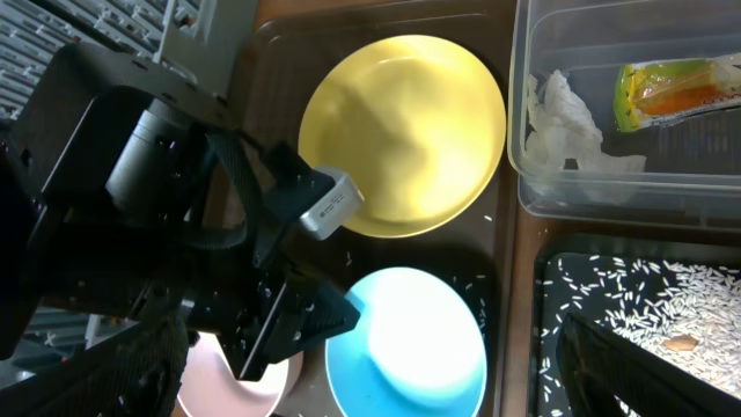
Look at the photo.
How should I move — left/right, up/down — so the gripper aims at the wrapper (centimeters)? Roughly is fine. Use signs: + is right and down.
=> (21, -3)
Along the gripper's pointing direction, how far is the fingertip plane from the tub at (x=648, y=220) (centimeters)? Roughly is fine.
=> 16
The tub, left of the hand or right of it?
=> right
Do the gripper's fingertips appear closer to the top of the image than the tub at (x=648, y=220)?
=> no
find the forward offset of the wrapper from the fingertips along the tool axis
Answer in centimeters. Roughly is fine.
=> 20
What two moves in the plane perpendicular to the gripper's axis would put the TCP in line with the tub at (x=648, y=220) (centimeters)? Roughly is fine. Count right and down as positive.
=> (20, 5)
